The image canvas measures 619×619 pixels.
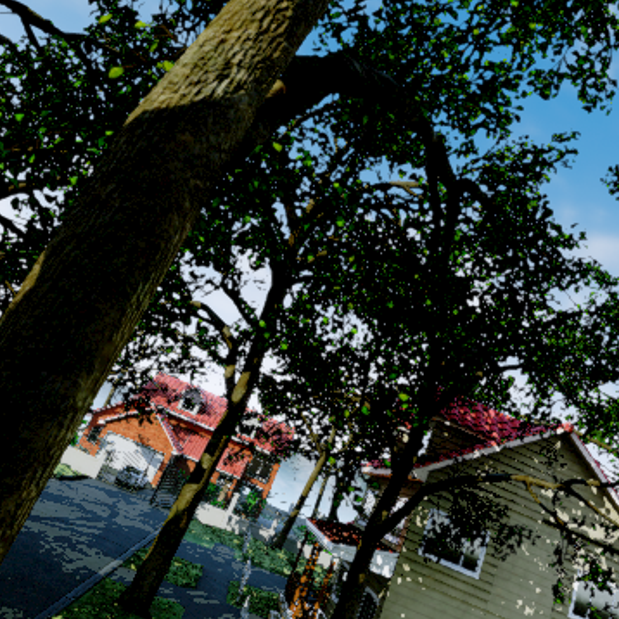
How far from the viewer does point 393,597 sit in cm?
1651

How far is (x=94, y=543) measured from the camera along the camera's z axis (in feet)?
72.5

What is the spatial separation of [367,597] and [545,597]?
556 cm

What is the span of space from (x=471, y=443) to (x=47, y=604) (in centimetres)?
1282

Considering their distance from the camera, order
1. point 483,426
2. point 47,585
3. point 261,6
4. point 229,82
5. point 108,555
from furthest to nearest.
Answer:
point 108,555 → point 483,426 → point 47,585 → point 261,6 → point 229,82

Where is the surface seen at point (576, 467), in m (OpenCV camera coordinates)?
(8.90, 5.21, 18.03)

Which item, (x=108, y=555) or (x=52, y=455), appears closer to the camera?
(x=52, y=455)

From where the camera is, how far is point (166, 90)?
10.5 ft

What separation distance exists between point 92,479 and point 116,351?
39.6 meters

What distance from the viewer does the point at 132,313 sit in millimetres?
3065

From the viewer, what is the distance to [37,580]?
623 inches

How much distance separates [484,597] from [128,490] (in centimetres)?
2915

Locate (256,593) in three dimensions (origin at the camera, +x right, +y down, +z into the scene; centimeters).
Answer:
(-207, 1167, 2349)

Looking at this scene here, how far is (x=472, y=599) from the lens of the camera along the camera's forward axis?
16695 mm

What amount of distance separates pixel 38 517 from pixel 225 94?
930 inches

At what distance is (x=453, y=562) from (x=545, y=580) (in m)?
2.95

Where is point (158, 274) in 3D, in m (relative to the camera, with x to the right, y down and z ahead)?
(-0.84, -0.21, 3.17)

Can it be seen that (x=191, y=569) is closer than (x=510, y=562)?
No

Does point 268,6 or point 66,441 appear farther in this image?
point 268,6

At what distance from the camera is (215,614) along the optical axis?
1879 centimetres

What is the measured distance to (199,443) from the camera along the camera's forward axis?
53.1m

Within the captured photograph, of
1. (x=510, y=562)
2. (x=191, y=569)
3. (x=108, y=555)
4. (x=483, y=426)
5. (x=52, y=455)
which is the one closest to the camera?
(x=52, y=455)

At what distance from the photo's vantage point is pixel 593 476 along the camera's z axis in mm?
17987
